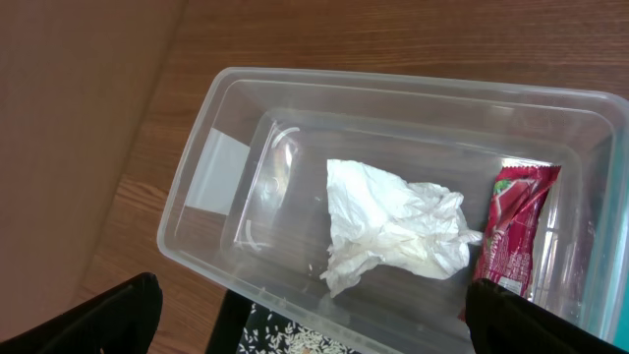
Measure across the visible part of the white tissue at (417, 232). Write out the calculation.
Real size ≈ 12.2 cm
Endpoints: (331, 227), (480, 236)
Apparent size = √((480 - 331)² + (236 - 227)²) = 149 px
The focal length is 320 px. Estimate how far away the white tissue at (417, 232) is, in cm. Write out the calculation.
Depth = focal length · real size / apparent size = 320 · 12.2 / 149 = 26.2 cm
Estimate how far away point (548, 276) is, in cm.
24.5
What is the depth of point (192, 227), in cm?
31.6
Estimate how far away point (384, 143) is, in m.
0.329
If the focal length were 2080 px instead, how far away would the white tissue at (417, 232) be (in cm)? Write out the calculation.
Depth = focal length · real size / apparent size = 2080 · 12.2 / 149 = 170.3 cm
